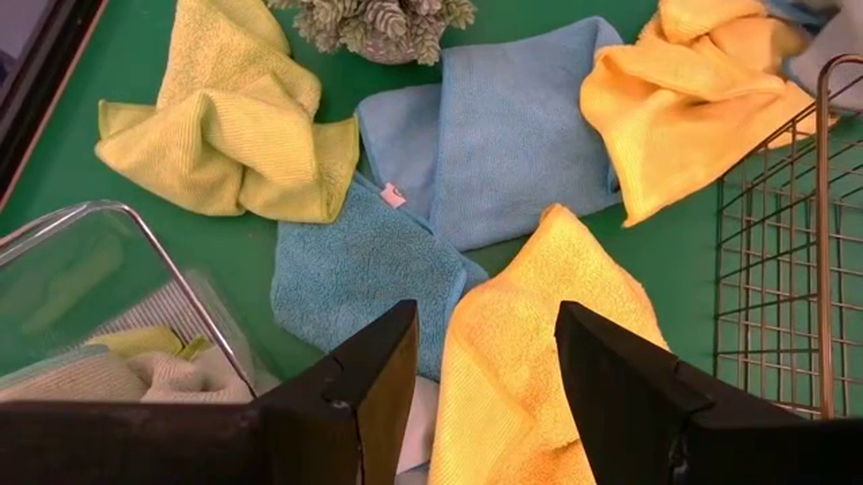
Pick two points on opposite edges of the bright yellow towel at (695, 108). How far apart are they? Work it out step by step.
True span ≈ 12.3 cm
Edges: (639, 38), (737, 161)
Span in the image = √((737 − 639)² + (161 − 38)²) = 157 px
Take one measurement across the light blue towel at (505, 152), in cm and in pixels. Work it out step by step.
True span ≈ 15.4 cm
Edges: (482, 45), (523, 234)
Span in the image = √((523 − 482)² + (234 − 45)²) = 193 px
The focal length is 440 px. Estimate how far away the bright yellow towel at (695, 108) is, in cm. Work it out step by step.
Distance = focal length × true span / span in the image = 440 × 12.3 / 157 = 34.5 cm
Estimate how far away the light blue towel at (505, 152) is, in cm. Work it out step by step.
Distance = focal length × true span / span in the image = 440 × 15.4 / 193 = 35.1 cm
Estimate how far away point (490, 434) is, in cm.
24.8
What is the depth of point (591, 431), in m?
0.085
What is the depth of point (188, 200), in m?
0.302
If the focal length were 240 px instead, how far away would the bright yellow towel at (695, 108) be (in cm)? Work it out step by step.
Distance = focal length × true span / span in the image = 240 × 12.3 / 157 = 18.8 cm
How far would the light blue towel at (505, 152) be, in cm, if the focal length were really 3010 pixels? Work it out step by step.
Distance = focal length × true span / span in the image = 3010 × 15.4 / 193 = 240.2 cm
